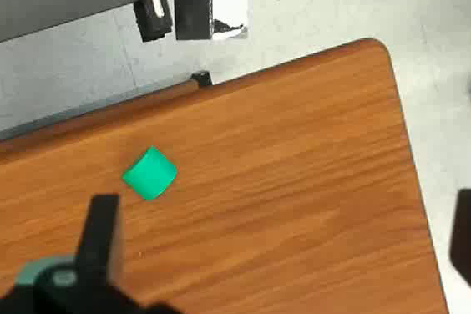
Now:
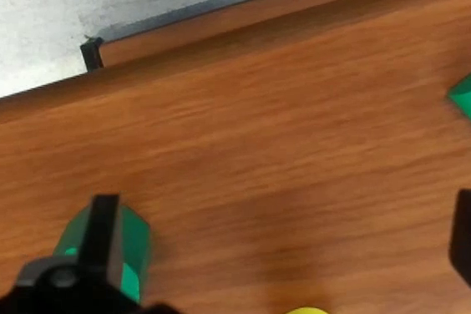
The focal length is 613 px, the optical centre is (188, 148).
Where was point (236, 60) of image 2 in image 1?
[18, 165]
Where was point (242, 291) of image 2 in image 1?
hidden
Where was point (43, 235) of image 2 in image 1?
out of view
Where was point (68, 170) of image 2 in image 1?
out of view
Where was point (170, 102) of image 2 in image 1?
out of view
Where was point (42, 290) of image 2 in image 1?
on the gripper
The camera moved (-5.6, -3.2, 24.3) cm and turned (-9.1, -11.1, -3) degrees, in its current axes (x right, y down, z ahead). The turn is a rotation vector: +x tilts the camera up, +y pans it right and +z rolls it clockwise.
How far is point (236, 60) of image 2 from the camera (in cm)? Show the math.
Match in image 1: (18, 165)
Lens distortion: small
With the camera's turn undone = (18, 165) rotated by (9.1, 11.1, 3) degrees = (142, 62)
Shift in x = 142 − 236 = -94 px
Pixels from centre = 142 − 188 = -46 px
Depth = (focal length × move right − pixels from centre × move ahead) / shift = (613 × (-5.6) − (-46) × 24.3) / (-94) = (-3432.8 − (-1117.8)) / (-94) = -2315 / (-94) = 24.6 cm
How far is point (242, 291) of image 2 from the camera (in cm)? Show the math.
Match in image 1: hidden, so can't triangulate
Estimated depth ≈ 27.8 cm
